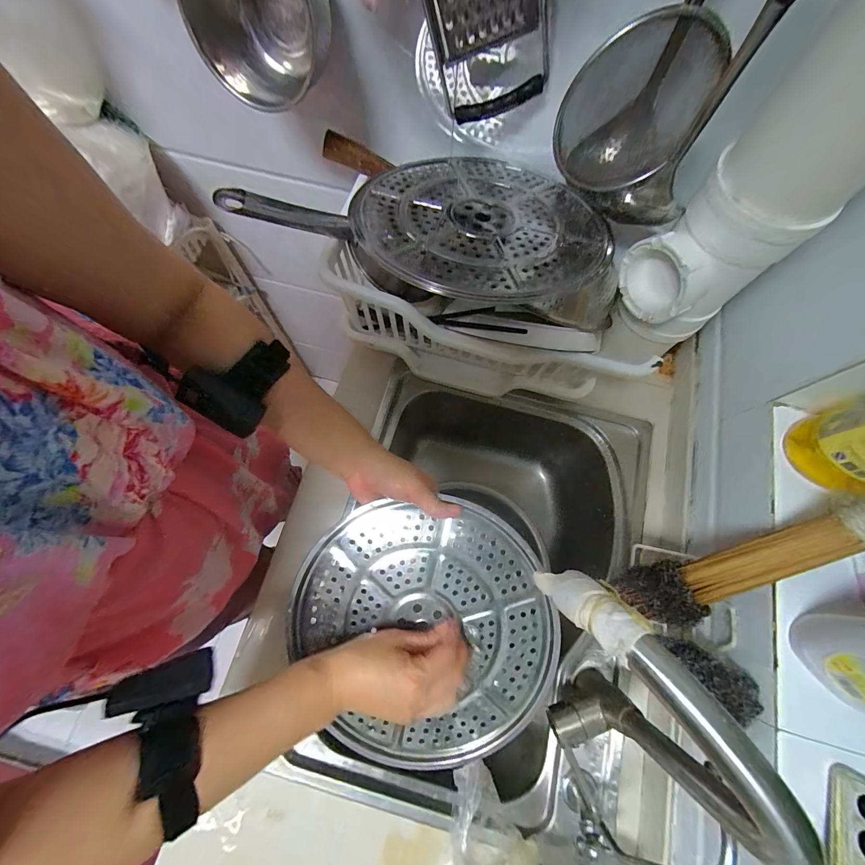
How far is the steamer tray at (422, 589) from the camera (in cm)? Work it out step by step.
Edges: (286, 636), (560, 636)
Actual size ≈ 30.0 cm
Size in pixels = 560 − 286 = 274 px
Focal length ≈ 370 px
Depth = focal length × actual size / size in pixels = 370 × 30.0 / 274 = 40.5 cm
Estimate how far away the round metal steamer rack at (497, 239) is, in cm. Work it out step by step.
Edges: (349, 231), (611, 231)
Actual size ≈ 30.1 cm
Size in pixels = 611 − 349 = 262 px
Depth = focal length × actual size / size in pixels = 370 × 30.1 / 262 = 42.5 cm
